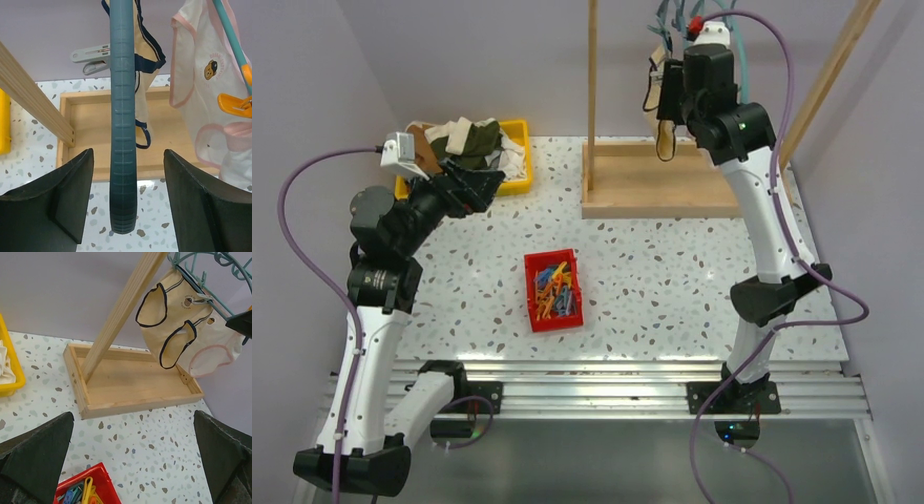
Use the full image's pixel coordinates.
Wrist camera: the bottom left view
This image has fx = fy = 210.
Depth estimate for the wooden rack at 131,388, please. 743 millimeters.
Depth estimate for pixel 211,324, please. 568 millimeters.
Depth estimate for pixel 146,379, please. 815 millimeters.
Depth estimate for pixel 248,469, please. 69 millimeters.
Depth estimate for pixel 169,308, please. 553 millimeters.
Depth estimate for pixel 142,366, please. 857 millimeters.
